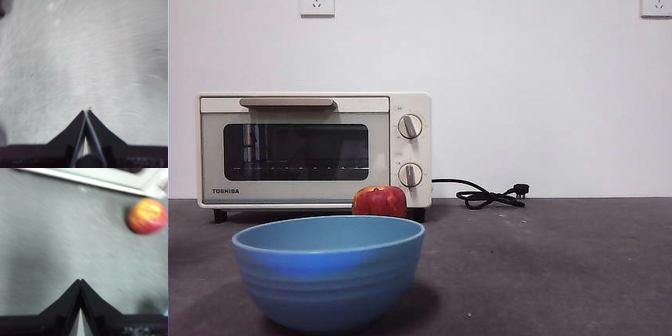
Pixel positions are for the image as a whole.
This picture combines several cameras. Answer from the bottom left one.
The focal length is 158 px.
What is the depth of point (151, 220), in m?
0.32
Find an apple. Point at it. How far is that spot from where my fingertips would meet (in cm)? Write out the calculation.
Where the fingertips would meet: at (79, 284), depth ≈ 13.3 cm
Apple: at (147, 215), depth ≈ 32.2 cm
Ahead = object depth - fingertip depth = 32.2 - 13.3 = 18.9 cm
Right of the fingertips ≈ 13.6 cm
Down from the fingertips ≈ -10.0 cm
Distance = √(ahead² + right² + down²) = √(18.9² + 13.6² + (-10.0)²) = 25.3 cm
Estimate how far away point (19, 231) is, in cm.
27.1
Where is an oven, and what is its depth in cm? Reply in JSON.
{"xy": [112, 180], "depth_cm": 35.0}
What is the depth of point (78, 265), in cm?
28.4
